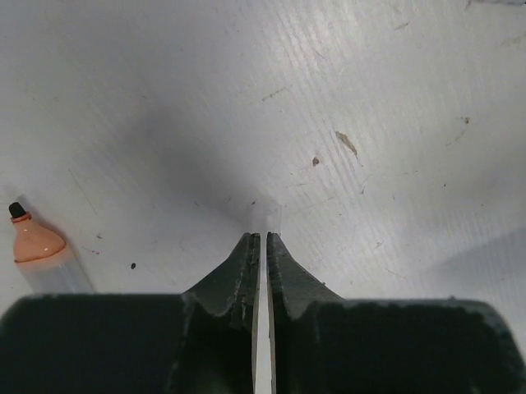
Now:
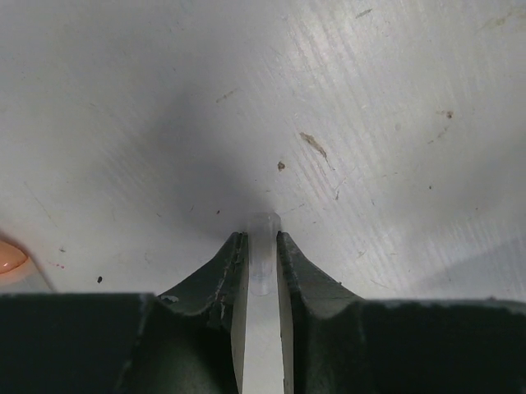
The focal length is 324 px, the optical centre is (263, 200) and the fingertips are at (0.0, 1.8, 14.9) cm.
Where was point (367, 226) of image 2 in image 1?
[387, 219]
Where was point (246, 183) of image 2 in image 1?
[282, 176]
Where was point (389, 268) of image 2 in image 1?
[402, 258]
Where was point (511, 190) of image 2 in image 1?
[512, 190]
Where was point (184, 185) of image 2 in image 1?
[224, 177]
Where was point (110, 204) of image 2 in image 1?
[151, 194]
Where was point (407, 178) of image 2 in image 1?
[425, 176]
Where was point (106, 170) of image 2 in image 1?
[151, 161]
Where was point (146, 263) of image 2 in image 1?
[180, 250]
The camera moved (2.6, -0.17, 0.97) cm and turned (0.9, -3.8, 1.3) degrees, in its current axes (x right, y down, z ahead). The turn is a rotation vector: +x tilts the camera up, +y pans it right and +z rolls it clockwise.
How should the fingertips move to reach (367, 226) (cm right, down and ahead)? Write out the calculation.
Same point in image 1: (387, 219)
Lens distortion: small
Without the rotation = (387, 219) rotated by (-0.9, 3.8, -1.3) degrees = (413, 222)
Disparity in x = 413 − 367 = 46 px
Pixels from centre = 413 − 263 = 150 px
Depth = (focal length × move right − pixels from centre × move ahead) ÷ disparity = (324 × 2.6 − 150 × 0.97) ÷ 46 = (842.4 − 145.5) ÷ 46 = 696.9 ÷ 46 = 15.2 cm
Right of the camera = (x − centre x) × depth ÷ focal length = (367 − 263) × 15.2 ÷ 324 = 4.9 cm
Down from the camera = (y − centre y) × depth ÷ focal length = (226 − 200) × 15.2 ÷ 324 = 1.2 cm
From the fingertips = (right, down, depth) − fingertips = (4.9, 1.2, 15.2) − (0.0, 1.8, 14.9) = (4.9, -0.6, 0.3) cm
Is that point where the fingertips would close? maybe
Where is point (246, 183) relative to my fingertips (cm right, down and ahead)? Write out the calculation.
Same point in image 1: (282, 176)
Lens distortion: small
Without the rotation = (282, 176) rotated by (-0.9, 3.8, -1.3) degrees = (303, 180)
Disparity in x = 303 − 246 = 57 px
Pixels from centre = 303 − 263 = 40 px
Depth = (focal length × move right − pixels from centre × move ahead) ÷ disparity = (324 × 2.6 − 40 × 0.97) ÷ 57 = (842.4 − 38.8) ÷ 57 = 803.6 ÷ 57 = 14.1 cm
Right of the camera = (x − centre x) × depth ÷ focal length = (246 − 263) × 14.1 ÷ 324 = -0.7 cm
Down from the camera = (y − centre y) × depth ÷ focal length = (183 − 200) × 14.1 ÷ 324 = -0.7 cm
From the fingertips = (right, down, depth) − fingertips = (-0.7, -0.7, 14.1) − (0.0, 1.8, 14.9) = (-0.7, -2.5, -0.8) cm
Is that point where the fingertips would close? no
